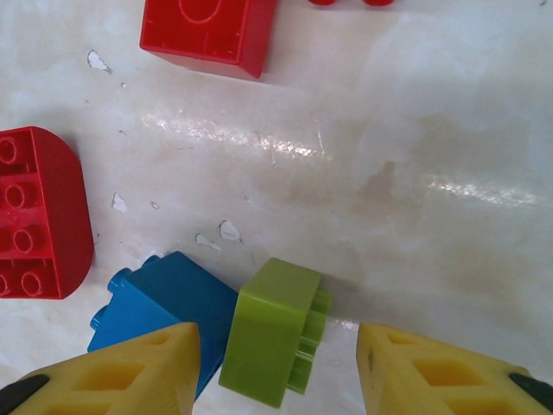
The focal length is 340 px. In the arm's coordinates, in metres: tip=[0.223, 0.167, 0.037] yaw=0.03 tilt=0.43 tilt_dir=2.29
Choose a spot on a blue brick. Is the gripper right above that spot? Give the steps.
Blue brick: at (171, 291)
Spot straight below the gripper: (278, 339)
Offset right in the image ≈ -0.039 m
Offset up in the image ≈ 0.007 m
Image right, in the arm's axes = (cos(yaw), sin(yaw)) = (cos(0.03), sin(0.03)) = (1.000, 0.030)
Image up, in the arm's axes = (-sin(yaw), cos(yaw)) = (-0.030, 1.000)
Move = offset right × image right + offset up × image up = -0.039 × (1.000, 0.030) + 0.007 × (-0.030, 1.000) = (-0.039, 0.006) m
New position = tip + move = (0.223, 0.167) + (-0.039, 0.006) = (0.184, 0.173) m
Length of the move = √((-0.039)² + 0.006²) = 0.039 m
Lined up (within 0.02 m)? 0.039 ≥ 0.02, so no
